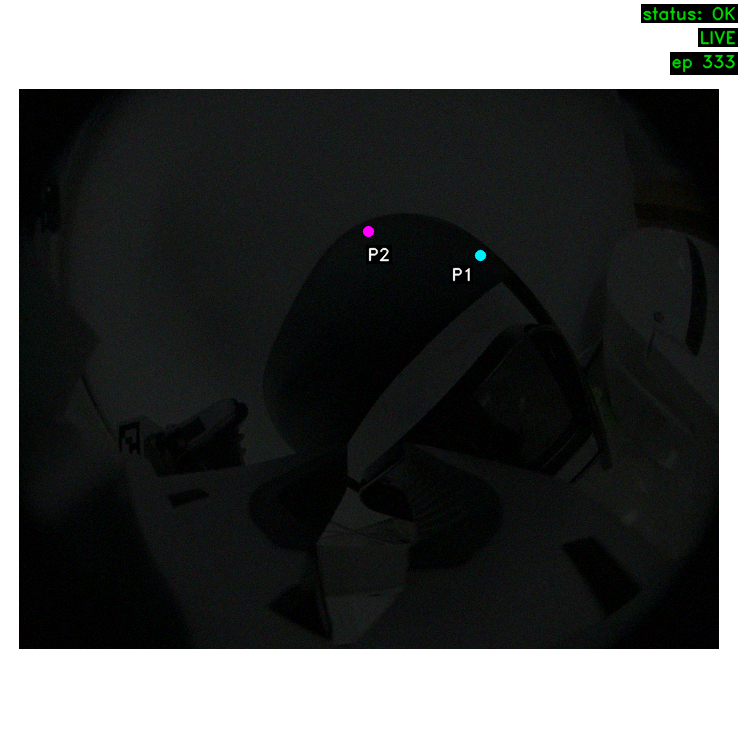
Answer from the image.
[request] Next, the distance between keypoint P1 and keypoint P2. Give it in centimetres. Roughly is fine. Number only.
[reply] 13
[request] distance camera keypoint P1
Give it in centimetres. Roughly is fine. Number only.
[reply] 15
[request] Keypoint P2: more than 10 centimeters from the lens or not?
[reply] Yep
